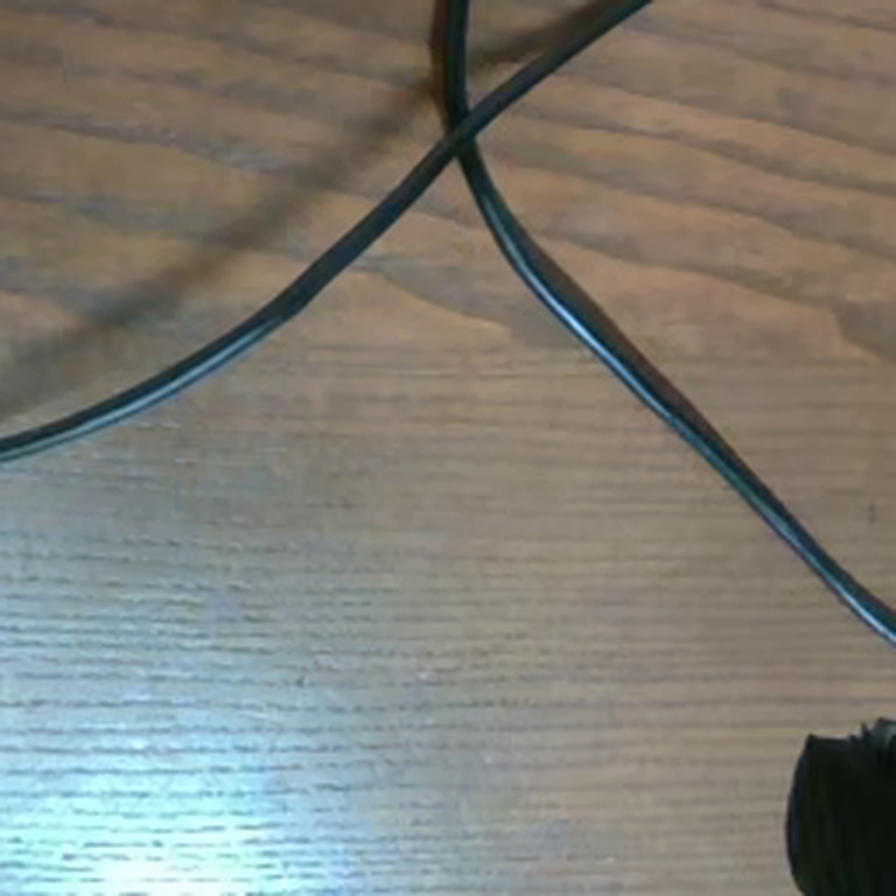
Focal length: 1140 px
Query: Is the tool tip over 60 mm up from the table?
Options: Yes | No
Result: Yes
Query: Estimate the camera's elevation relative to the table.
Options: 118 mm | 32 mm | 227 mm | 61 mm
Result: 227 mm
